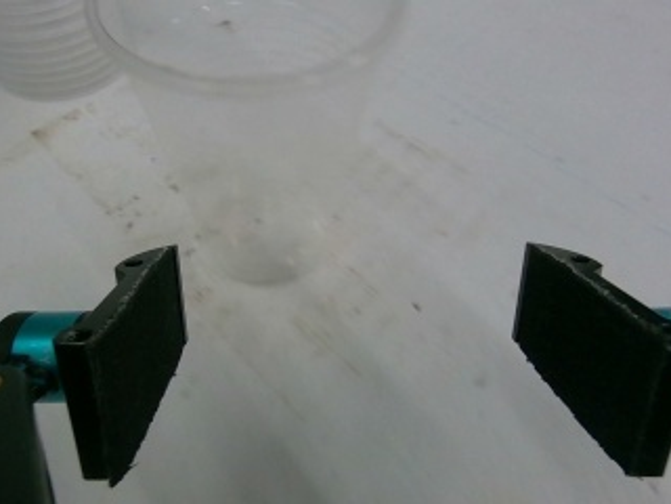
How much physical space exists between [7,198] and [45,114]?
0.163 ft

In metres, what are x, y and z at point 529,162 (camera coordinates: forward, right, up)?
(0.207, 0.085, 0.039)

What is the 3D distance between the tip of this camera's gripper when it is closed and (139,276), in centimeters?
4.8

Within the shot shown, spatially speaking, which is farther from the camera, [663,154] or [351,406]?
[663,154]

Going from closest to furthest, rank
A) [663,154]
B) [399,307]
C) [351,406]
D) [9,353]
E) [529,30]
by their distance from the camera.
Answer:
[9,353]
[351,406]
[399,307]
[663,154]
[529,30]

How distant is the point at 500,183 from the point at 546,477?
11.3cm

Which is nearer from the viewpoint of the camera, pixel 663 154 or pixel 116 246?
pixel 116 246

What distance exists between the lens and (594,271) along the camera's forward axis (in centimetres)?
8.8

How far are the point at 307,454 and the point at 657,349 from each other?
0.095 m

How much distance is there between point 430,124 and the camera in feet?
0.707

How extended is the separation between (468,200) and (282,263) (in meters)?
0.082

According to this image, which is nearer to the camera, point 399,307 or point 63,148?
point 399,307

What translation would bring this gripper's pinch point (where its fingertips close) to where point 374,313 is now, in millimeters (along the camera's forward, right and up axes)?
(47, 13, -15)

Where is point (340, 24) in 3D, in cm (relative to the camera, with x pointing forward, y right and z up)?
(25.5, 0.3, 12.8)

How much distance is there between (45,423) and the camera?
11.4cm

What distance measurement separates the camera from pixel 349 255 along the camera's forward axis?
17.2 cm

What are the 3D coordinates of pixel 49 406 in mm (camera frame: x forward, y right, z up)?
(118, -78, -42)

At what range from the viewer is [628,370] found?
76mm

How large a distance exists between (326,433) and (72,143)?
16.0 centimetres

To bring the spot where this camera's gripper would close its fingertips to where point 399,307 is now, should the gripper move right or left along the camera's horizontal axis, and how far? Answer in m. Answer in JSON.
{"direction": "right", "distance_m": 0.022}

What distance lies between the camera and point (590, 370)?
0.274ft

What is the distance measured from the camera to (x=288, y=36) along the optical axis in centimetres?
24.5

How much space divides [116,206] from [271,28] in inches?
5.47

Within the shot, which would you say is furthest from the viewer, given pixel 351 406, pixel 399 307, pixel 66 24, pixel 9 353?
pixel 66 24

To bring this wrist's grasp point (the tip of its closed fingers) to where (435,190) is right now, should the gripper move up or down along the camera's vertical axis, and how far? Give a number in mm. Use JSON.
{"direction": "up", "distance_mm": 32}

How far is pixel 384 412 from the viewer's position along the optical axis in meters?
0.142

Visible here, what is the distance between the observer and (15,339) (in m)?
0.068
